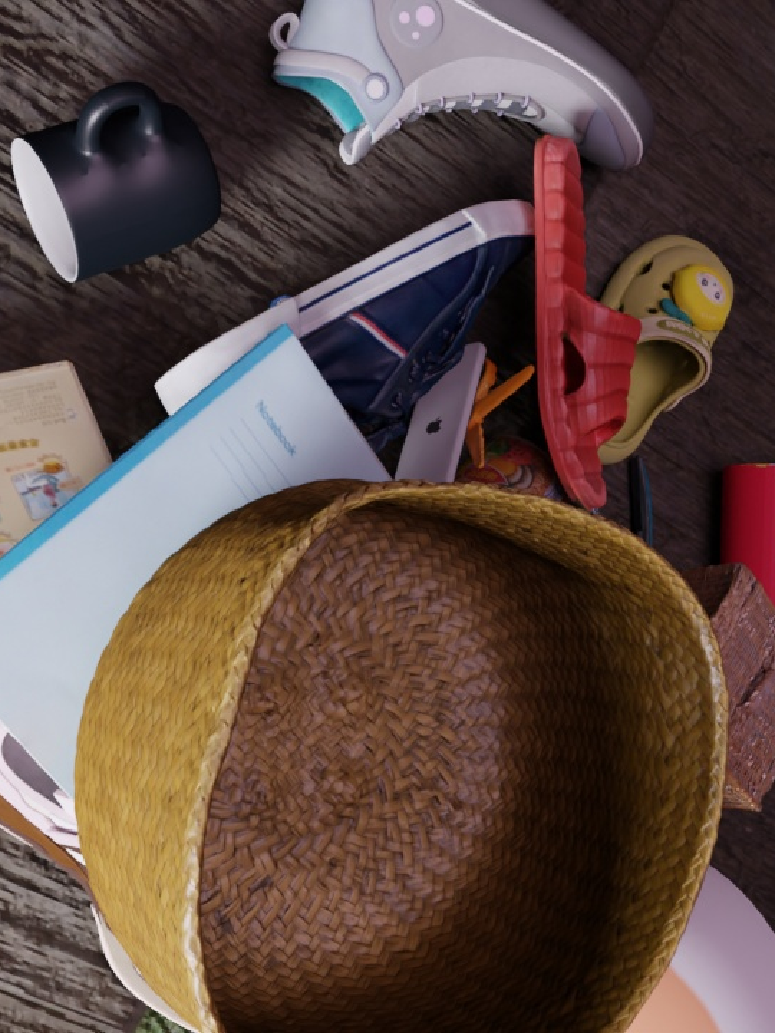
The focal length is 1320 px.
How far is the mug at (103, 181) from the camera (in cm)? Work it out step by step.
Edge pixels: (26, 218), (204, 139)
Physical size across the view ~ 11.1 cm
Size in the image = sqrt((204 - 26)**2 + (218 - 139)**2) = 195 px
Depth = focal length * physical size / size in the image = 1320 * 11.1 / 195 = 75.1 cm
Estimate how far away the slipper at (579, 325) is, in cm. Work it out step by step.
Edge pixels: (574, 144), (579, 505)
Physical size across the view ~ 23.7 cm
Size in the image = sqrt((579 - 574)**2 + (505 - 144)**2) = 361 px
Depth = focal length * physical size / size in the image = 1320 * 23.7 / 361 = 86.7 cm
